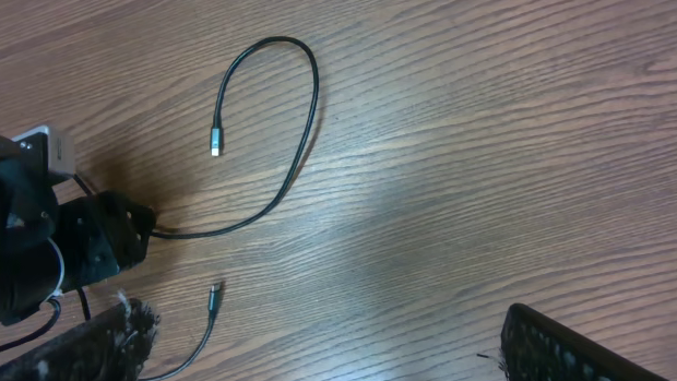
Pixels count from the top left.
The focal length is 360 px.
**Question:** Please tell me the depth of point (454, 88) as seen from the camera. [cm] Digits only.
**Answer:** 35.1

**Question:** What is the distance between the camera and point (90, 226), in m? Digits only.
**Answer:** 0.259

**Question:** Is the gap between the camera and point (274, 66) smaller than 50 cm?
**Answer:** Yep.

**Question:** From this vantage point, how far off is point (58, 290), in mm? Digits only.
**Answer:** 252

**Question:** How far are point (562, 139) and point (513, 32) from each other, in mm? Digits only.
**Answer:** 115

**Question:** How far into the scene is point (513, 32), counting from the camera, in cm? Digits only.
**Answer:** 34.7

